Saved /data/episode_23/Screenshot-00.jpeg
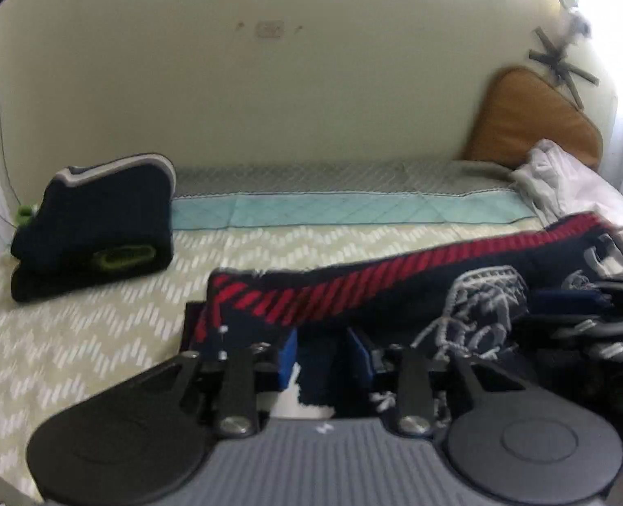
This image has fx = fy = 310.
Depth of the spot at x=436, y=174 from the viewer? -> ~405 mm
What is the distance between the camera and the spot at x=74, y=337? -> ~165 mm
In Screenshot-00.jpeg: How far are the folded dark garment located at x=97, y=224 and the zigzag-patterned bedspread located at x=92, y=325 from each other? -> ~87 mm
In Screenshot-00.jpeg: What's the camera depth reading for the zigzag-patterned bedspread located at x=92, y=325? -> ~177 mm
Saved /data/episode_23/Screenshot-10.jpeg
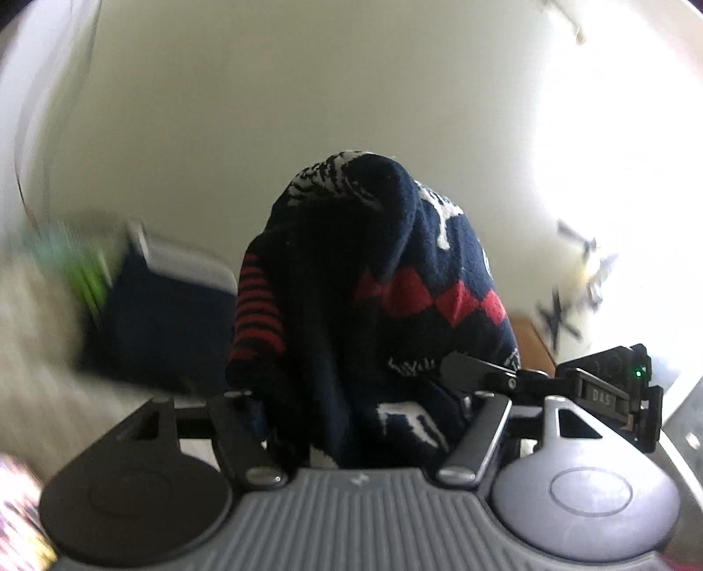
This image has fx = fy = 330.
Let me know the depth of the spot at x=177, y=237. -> ~412 mm
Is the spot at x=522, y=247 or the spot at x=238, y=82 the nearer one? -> the spot at x=238, y=82
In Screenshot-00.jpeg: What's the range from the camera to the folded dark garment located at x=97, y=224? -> ~211 mm
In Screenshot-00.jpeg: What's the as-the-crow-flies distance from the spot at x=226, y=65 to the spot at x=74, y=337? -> ~356 mm
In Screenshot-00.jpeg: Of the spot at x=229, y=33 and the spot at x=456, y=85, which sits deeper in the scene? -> the spot at x=456, y=85
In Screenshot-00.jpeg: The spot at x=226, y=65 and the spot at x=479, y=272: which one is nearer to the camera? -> the spot at x=479, y=272
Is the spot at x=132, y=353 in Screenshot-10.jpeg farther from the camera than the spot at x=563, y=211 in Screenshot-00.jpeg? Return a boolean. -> false
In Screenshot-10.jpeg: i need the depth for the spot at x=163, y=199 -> ~380 mm
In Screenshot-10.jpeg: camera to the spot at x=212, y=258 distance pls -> ~440 mm
